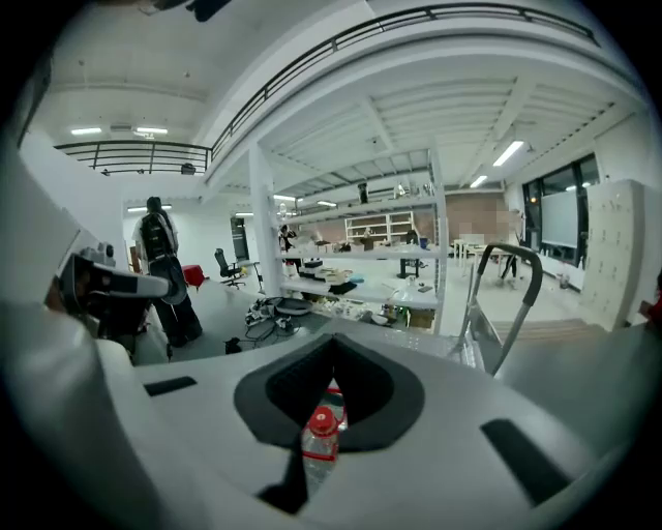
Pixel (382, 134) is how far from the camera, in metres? 1.92 meters.
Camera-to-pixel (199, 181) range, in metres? 3.00 meters.
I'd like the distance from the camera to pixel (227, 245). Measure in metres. 4.74 meters.
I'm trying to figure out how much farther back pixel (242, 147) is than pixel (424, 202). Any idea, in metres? 0.91 meters.
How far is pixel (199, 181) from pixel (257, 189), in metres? 2.85 meters.
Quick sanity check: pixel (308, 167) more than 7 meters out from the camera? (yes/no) No.
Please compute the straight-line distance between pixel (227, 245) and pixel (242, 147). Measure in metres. 3.80 meters.
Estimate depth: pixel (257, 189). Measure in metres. 1.87 meters.
